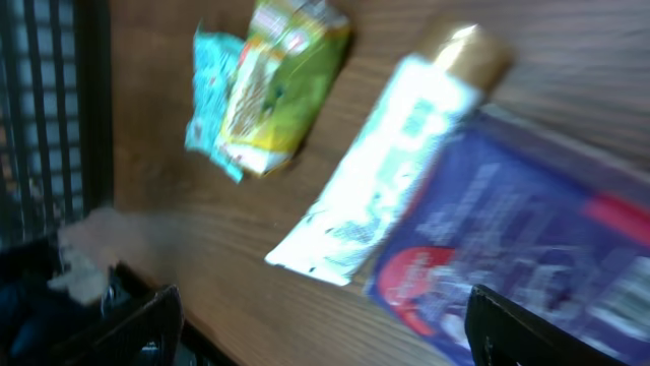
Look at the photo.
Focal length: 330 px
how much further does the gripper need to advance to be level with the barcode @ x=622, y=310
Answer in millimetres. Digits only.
30
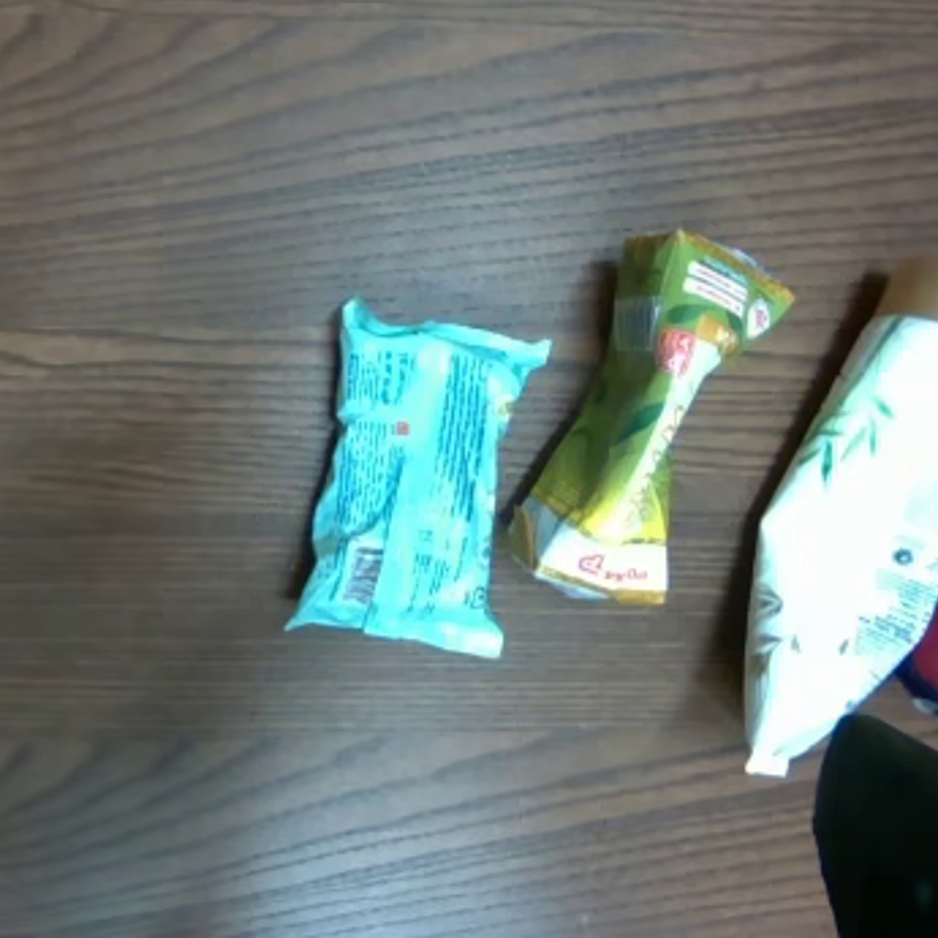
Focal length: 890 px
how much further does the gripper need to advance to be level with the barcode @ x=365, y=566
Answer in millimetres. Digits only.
207
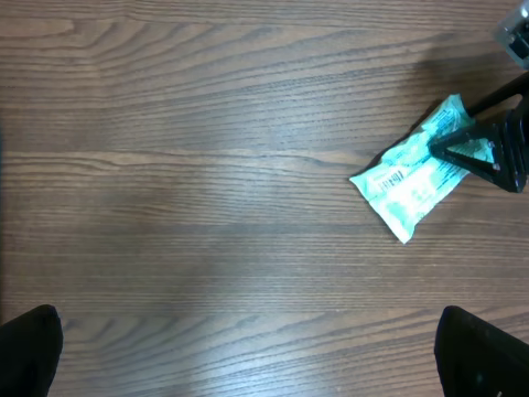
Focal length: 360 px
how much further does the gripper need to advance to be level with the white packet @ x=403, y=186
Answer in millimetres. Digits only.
251
